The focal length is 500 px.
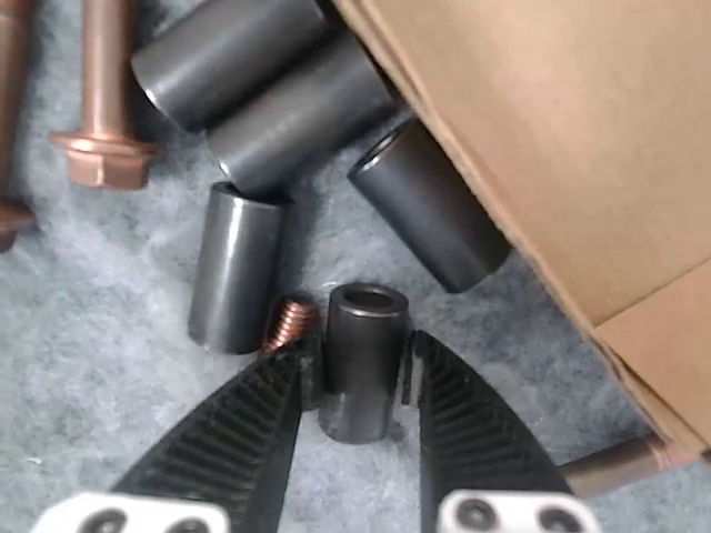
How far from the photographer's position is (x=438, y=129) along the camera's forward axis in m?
0.071

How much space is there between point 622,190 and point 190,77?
0.310ft

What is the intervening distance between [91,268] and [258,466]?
66mm

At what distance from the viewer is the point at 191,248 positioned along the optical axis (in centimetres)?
11.8

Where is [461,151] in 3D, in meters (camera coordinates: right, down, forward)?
(0.014, -0.017, 0.072)

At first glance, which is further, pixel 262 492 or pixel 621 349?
pixel 621 349

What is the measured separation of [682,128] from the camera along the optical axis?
111mm

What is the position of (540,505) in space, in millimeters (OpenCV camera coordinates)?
(26, 35, 74)

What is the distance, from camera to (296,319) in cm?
11.8

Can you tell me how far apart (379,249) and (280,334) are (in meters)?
0.031

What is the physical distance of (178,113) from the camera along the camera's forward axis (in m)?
0.095

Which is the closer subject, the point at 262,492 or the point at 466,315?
the point at 262,492

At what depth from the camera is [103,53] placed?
9.5 cm

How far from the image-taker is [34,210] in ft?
0.371

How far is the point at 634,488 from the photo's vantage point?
0.472 ft

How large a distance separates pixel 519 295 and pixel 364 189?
0.168ft

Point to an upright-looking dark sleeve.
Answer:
[360,366]
